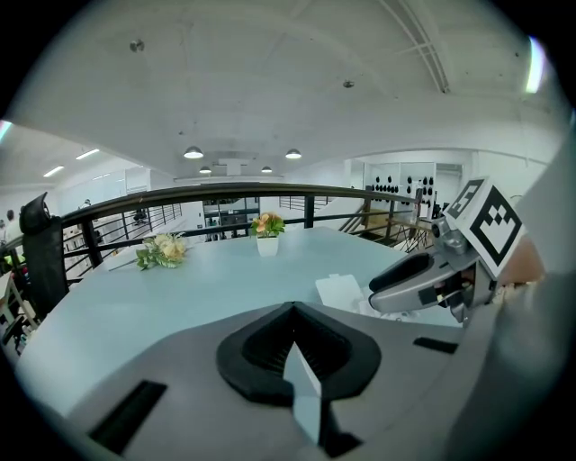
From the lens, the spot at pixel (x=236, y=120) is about 3.17 metres away.
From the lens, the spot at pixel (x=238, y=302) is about 0.24 metres away.
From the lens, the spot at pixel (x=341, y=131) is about 3.41 metres away.
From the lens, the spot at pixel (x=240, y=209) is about 7.29 metres away.
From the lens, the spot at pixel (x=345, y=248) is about 0.51 metres away.
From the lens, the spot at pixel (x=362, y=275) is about 0.33 metres away.
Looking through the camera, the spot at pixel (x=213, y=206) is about 6.66 metres away.
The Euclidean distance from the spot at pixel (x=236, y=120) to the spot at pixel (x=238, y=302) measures 4.79 metres.
